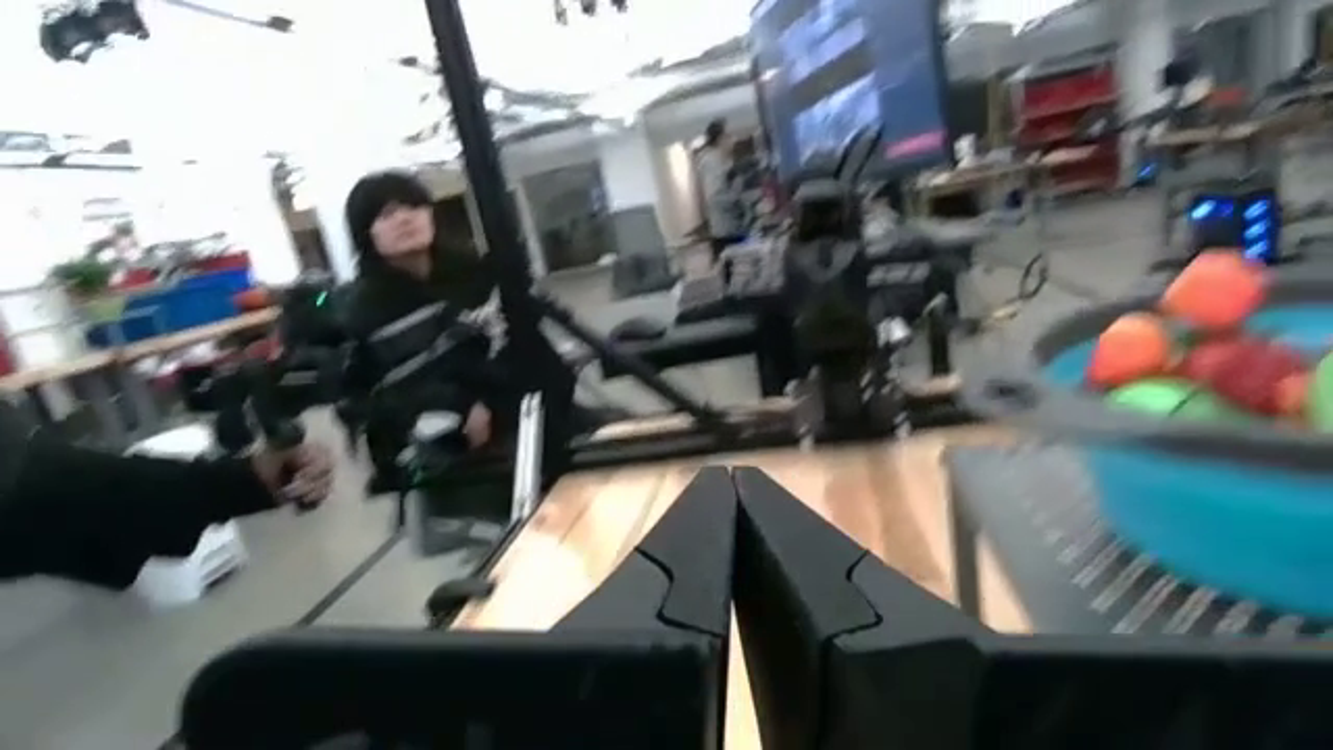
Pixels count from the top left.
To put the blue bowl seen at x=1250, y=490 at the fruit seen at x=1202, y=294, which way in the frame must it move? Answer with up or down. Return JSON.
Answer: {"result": "up"}
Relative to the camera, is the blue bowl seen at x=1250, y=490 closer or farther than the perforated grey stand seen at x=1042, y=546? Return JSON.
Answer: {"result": "closer"}
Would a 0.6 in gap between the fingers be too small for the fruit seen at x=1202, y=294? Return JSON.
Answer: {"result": true}
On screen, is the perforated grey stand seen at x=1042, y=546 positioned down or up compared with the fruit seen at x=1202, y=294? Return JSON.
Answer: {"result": "down"}
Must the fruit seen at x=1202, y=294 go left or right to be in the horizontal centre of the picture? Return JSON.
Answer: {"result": "left"}
